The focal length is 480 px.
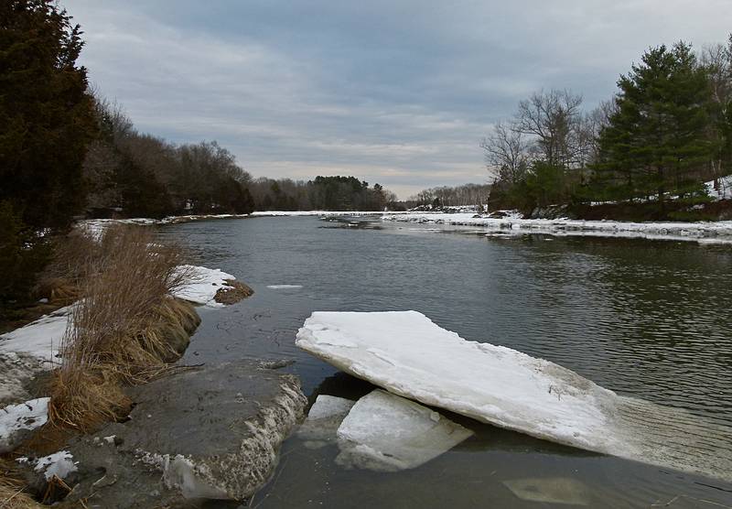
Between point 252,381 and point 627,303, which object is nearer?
point 252,381

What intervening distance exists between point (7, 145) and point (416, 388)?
6.30 m

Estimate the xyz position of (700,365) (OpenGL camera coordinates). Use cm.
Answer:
(560, -186, -809)

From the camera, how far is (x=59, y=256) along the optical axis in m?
10.2

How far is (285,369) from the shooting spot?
7980mm

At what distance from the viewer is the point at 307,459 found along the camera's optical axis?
5160 mm

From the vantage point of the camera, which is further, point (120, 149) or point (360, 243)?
point (120, 149)

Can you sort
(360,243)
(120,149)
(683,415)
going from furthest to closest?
(120,149) > (360,243) > (683,415)

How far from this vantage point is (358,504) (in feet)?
14.4

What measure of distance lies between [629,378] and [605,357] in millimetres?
1062

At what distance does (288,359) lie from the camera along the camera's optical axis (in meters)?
8.50

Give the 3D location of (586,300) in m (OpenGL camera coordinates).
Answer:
(6.07, -1.27, -13.32)

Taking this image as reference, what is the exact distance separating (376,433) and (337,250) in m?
22.6

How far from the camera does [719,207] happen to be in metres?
33.7

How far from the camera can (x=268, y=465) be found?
16.2 ft

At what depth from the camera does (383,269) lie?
65.2ft

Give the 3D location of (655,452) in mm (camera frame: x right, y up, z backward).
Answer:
(3117, -2132, -5199)

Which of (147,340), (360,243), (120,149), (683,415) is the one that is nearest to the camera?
(683,415)

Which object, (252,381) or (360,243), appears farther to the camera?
(360,243)

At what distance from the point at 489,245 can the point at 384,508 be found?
2603 cm

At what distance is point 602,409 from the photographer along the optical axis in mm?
6152

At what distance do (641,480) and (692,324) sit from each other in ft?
24.2

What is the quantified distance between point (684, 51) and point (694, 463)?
4257 centimetres
